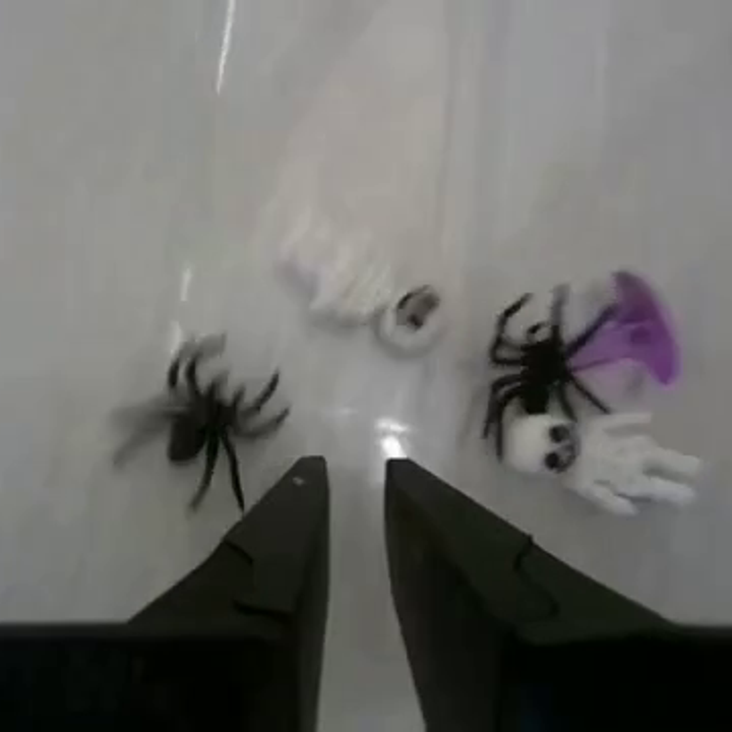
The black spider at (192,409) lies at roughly 129 millimetres from the camera.
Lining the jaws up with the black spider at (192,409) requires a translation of 31 millimetres left and 4 millimetres up.
